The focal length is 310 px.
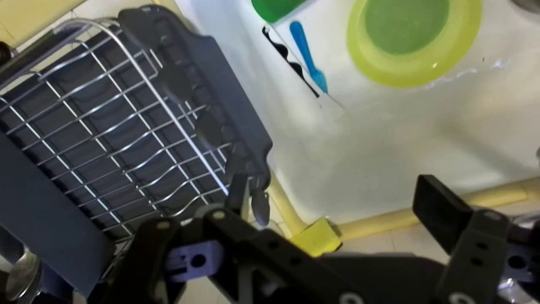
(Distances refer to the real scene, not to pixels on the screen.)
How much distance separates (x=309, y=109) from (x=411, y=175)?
0.739ft

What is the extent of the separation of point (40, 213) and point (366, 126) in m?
0.569

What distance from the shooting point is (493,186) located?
1.606ft

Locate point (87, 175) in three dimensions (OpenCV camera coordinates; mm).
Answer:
(-295, 36, 496)

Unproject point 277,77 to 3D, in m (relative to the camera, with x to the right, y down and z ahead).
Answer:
(0.010, -0.142, 0.584)

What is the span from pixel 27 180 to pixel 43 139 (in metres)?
0.066

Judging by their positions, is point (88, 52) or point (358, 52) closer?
point (88, 52)

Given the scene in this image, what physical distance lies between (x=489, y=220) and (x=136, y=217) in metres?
0.534

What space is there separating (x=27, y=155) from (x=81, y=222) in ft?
0.439

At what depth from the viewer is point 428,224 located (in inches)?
5.78

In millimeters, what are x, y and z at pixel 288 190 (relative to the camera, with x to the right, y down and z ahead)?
(30, 68, 565)

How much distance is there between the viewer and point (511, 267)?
0.374ft

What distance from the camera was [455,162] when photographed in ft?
1.760

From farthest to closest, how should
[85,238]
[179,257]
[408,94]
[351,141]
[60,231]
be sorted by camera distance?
[351,141]
[408,94]
[85,238]
[60,231]
[179,257]

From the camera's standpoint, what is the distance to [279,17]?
523 millimetres

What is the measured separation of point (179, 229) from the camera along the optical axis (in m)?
0.106

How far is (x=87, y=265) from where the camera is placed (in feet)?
1.645

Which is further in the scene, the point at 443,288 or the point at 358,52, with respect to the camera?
the point at 358,52

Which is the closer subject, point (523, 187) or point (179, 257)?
point (179, 257)

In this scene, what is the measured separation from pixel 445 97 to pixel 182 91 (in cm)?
46.7

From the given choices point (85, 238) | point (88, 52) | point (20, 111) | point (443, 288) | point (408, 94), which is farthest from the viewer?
point (408, 94)

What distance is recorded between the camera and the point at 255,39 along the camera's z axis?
0.553m

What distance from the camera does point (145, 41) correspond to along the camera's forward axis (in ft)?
0.961
